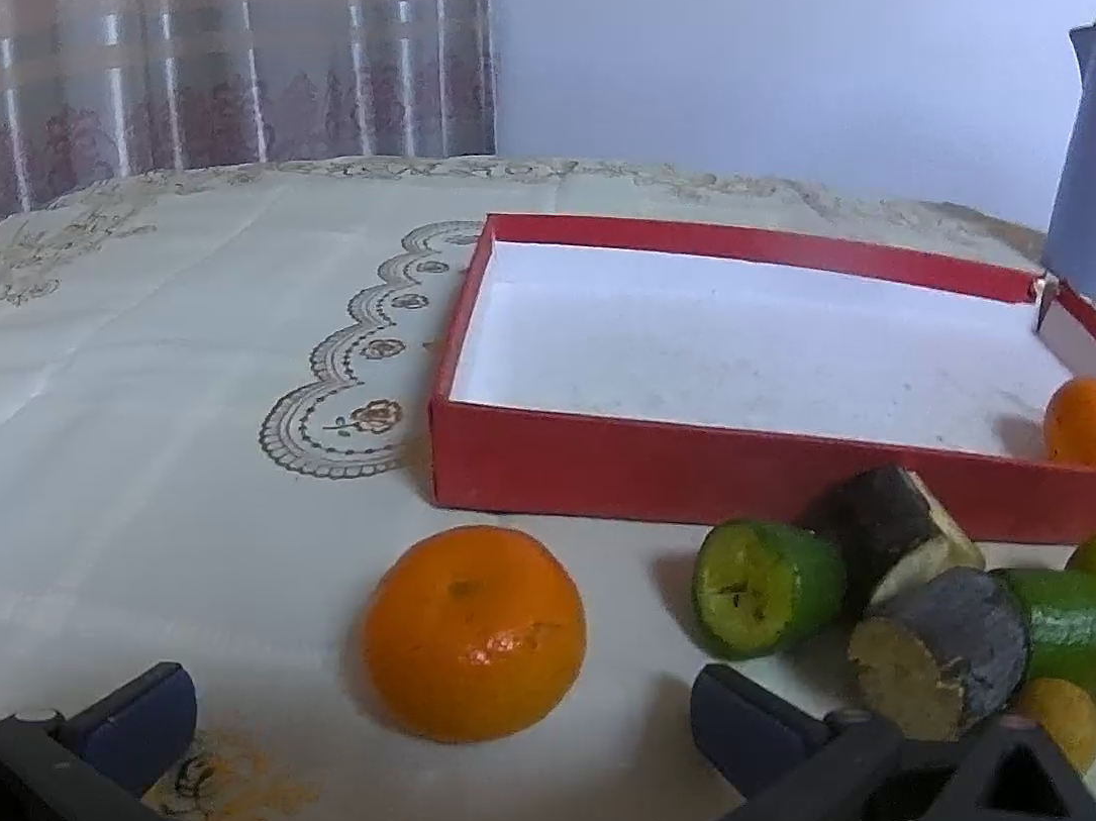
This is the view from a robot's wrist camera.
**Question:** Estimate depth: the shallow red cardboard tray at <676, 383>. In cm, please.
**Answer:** It's 26.4 centimeters away.

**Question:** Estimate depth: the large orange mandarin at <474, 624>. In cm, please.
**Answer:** It's 13.4 centimeters away.

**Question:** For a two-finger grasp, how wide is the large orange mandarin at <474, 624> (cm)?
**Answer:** Close to 4.3 centimeters.

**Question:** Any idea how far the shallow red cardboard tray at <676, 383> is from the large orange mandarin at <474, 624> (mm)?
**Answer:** Around 164 millimeters.

